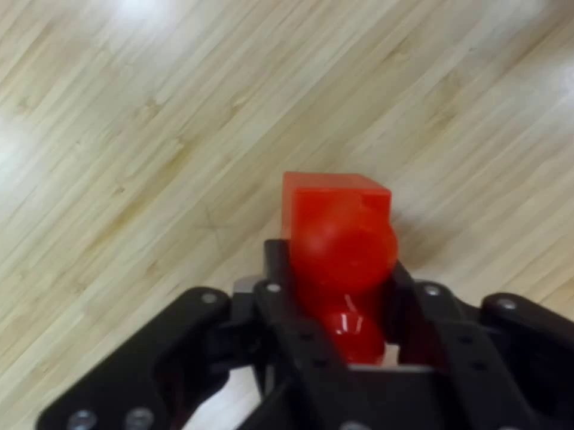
**Report the point-to-point distance between the spot at pixel 406,125 and the red Lego near 339,223. Tell me briefly.**
approx 7.4 centimetres

**camera to the red Lego near 339,223 distance pls
Tell me briefly.**
Approximately 13.6 centimetres.

**Looking at this photo, what's the depth of the spot at pixel 466,282? Tell me briefly.**
The depth is 19.7 centimetres.

**How far is the spot at pixel 521,301 to the spot at pixel 465,89? Tell me briefly.**
About 9.7 centimetres.

**The spot at pixel 516,403 and the spot at pixel 495,189: how much farther off is the second one? Tell me briefly.**
Approximately 11.1 centimetres.

**For the spot at pixel 406,125 and the spot at pixel 521,301, how much farther from the camera is the first? Tell me briefly.**
My estimate is 6.3 centimetres.

**Tell me how far into the scene the spot at pixel 465,89 sits, measured from the camera. Tell me briefly.**
Its depth is about 18.6 centimetres.

**i need the depth for the spot at pixel 32,283
Tell me briefly.**
It's 20.6 centimetres away.

